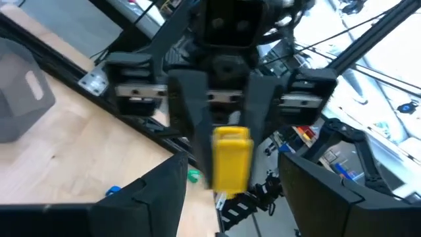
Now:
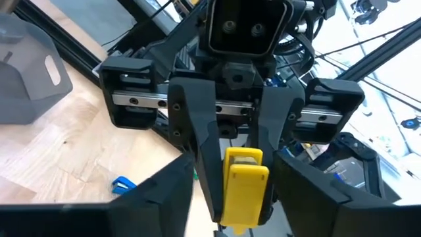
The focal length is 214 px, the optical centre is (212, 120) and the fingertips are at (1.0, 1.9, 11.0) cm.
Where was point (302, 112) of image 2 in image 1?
[285, 98]
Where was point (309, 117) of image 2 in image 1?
[292, 102]
